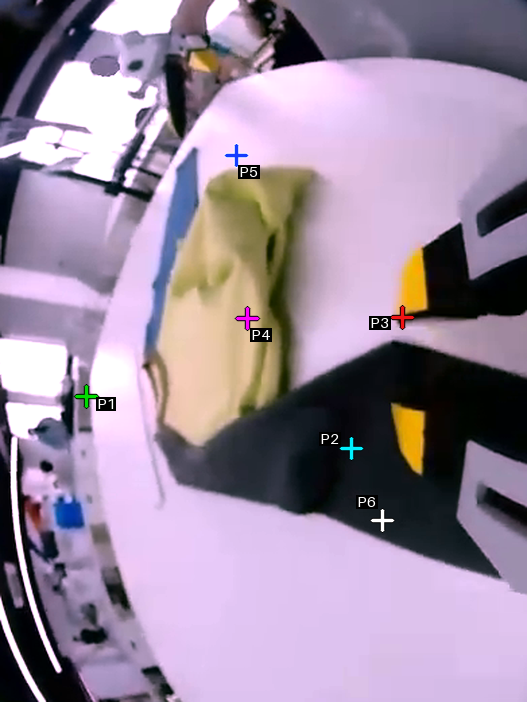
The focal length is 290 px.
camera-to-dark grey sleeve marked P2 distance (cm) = 14.7
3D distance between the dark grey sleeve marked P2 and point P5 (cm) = 38.1
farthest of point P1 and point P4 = point P1
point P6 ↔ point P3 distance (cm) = 10.7
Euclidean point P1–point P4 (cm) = 271.3
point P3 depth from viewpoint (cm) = 10.2
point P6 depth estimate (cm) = 12.4
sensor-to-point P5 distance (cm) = 32.8
